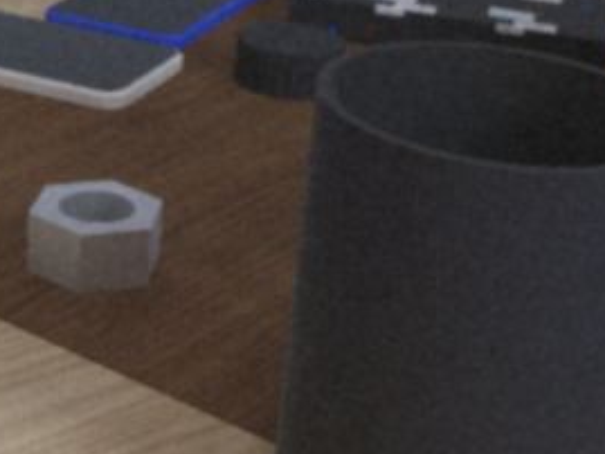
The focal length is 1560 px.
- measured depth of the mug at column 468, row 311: 339 millimetres
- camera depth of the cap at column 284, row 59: 660 millimetres
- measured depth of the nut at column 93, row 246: 482 millimetres
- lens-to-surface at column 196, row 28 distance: 725 millimetres
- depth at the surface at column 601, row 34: 734 millimetres
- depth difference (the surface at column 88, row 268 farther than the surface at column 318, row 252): 125 millimetres
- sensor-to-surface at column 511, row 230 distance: 330 millimetres
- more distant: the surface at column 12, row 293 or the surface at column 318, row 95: the surface at column 12, row 293
